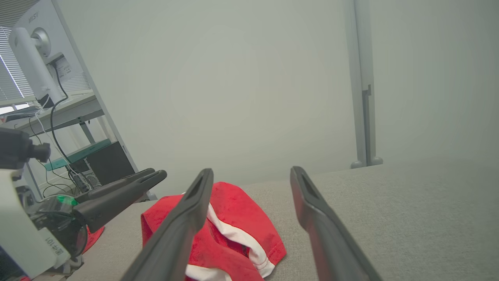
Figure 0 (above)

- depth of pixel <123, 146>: 86 cm.
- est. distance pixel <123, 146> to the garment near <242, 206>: 79 cm.
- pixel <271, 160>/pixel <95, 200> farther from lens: Pixel <271, 160>.
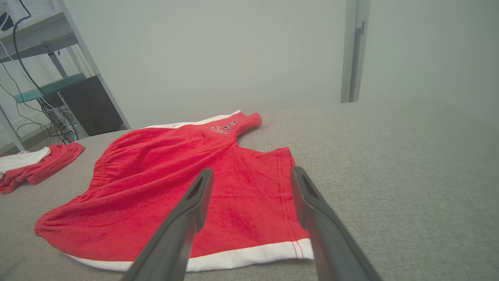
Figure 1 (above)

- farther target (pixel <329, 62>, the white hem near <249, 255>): Pixel <329, 62>.
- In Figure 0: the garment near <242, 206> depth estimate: 31 cm.
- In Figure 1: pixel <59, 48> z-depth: 119 cm.
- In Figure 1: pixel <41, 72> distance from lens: 170 cm.
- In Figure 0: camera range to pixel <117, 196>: 21 cm.
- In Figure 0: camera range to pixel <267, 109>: 69 cm.
